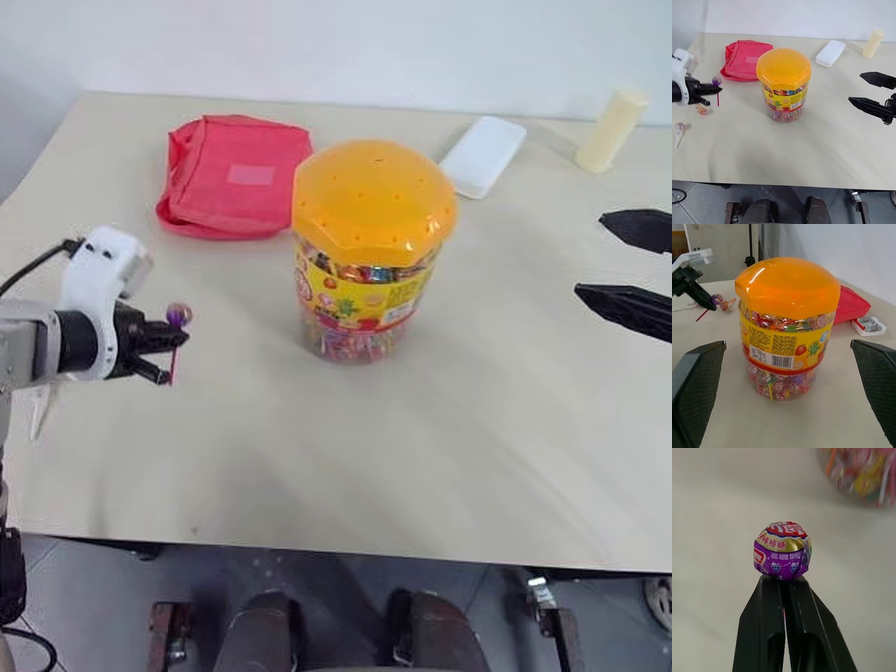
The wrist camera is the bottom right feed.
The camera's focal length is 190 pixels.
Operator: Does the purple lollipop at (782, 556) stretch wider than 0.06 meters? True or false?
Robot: false
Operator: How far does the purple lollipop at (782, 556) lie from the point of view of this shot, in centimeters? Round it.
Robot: That's 8 centimeters.
